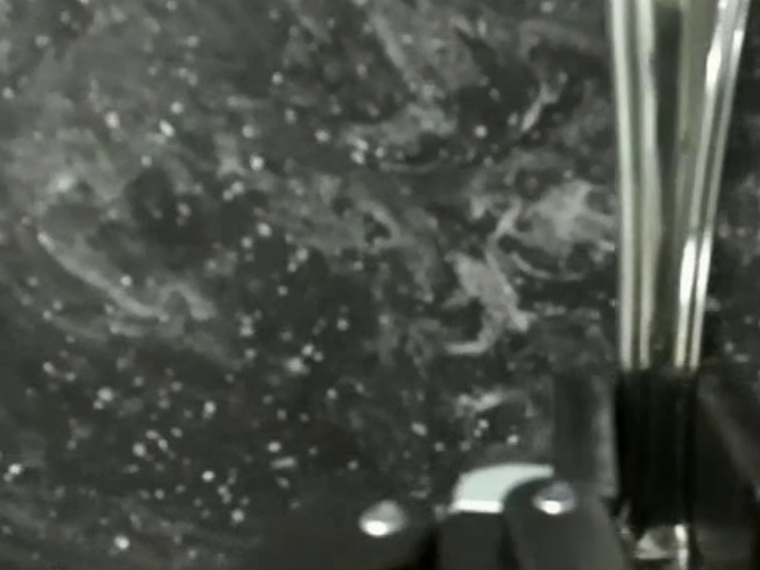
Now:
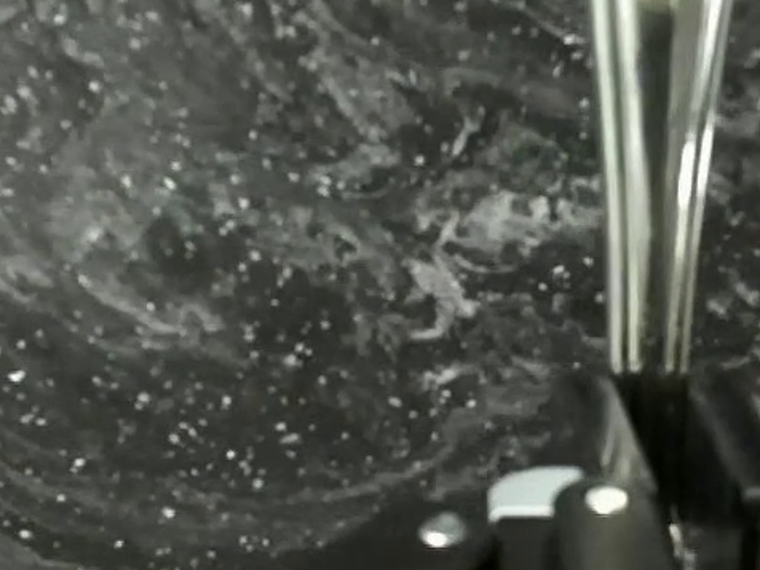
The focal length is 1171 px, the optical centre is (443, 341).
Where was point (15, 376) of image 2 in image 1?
out of view
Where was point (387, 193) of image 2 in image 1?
[436, 169]
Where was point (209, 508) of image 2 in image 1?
[174, 541]
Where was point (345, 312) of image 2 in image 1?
[369, 311]
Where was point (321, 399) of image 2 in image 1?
[328, 417]
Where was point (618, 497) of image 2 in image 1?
moved
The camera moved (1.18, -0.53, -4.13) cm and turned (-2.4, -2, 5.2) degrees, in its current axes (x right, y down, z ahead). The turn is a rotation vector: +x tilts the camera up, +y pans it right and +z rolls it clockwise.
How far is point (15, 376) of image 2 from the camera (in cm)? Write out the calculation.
Match in image 1: out of view, so can't triangulate
Estimated depth ≈ 20.7 cm
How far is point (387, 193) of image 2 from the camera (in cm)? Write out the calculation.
Match in image 1: (436, 169)
Lens distortion: small
Without the rotation = (436, 169) rotated by (2.4, 2, -5.2) degrees = (459, 118)
Parallax in y = 118 - 193 = -75 px
Pixels from centre = 118 - 341 = -223 px
Depth = (focal length × move down - pixels from centre × move ahead) / parallax = (1171 × (-0.53) - (-223) × (-4.13)) / (-75) = (-620.63 - 920.99) / (-75) = -1541.62 / (-75) = 20.6 cm
